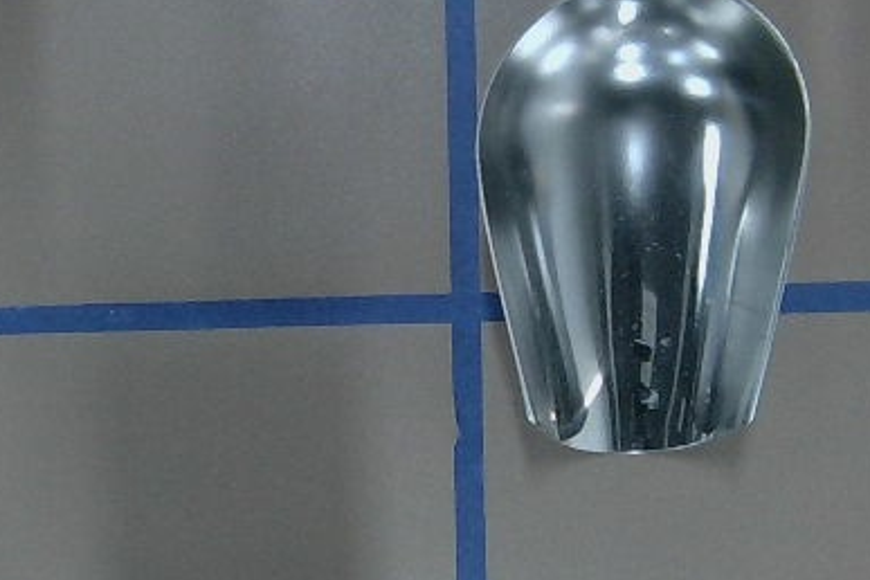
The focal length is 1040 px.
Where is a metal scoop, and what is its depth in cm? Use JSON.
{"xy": [644, 239], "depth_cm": 31.1}
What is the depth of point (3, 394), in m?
0.368
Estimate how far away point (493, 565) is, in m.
0.348
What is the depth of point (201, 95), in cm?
36.4
